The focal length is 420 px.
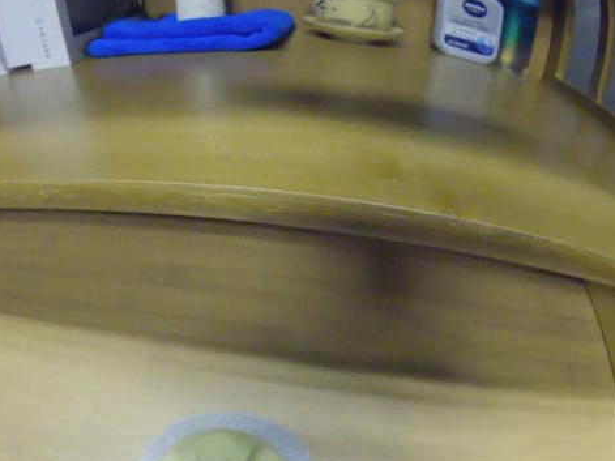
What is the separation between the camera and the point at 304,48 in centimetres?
28.8

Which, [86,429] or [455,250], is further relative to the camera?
[86,429]

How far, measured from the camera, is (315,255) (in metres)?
0.26

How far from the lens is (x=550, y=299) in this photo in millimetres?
255

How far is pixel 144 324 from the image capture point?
0.20 metres

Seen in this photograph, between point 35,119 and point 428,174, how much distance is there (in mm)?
170

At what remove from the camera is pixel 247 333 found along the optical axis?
207mm

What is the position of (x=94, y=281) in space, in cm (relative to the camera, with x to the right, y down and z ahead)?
(-12.5, 3.1, 22.6)

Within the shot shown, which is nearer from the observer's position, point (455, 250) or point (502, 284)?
point (455, 250)

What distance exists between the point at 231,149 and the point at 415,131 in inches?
3.00

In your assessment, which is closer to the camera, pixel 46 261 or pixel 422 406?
pixel 422 406

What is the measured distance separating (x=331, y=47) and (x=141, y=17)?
7.69 inches

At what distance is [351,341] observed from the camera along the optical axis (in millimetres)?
209

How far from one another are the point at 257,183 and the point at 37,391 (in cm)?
16.4

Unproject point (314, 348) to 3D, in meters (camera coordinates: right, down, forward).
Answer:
(0.004, 0.066, 0.203)

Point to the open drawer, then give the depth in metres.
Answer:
[205,372], 0.185 metres

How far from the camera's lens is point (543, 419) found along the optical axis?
0.590ft

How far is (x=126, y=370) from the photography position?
0.591ft
